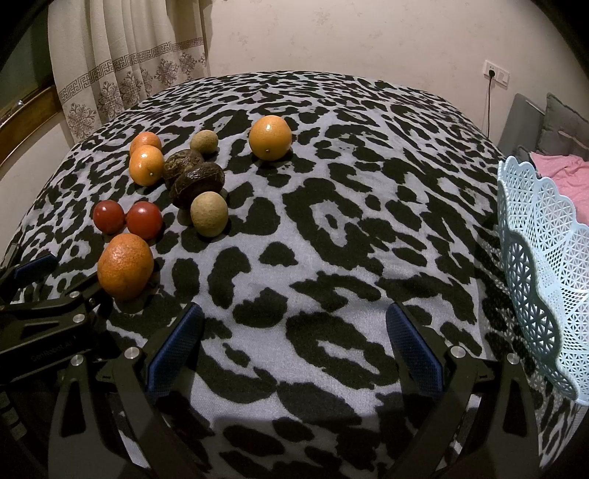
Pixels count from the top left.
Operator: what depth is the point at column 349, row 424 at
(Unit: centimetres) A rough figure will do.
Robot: Somewhere near 7 centimetres.
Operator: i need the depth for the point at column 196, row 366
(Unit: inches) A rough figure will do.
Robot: Somewhere near 4 inches.
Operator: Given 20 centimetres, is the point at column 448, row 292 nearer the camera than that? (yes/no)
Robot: yes
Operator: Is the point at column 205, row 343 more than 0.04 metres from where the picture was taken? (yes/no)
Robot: yes
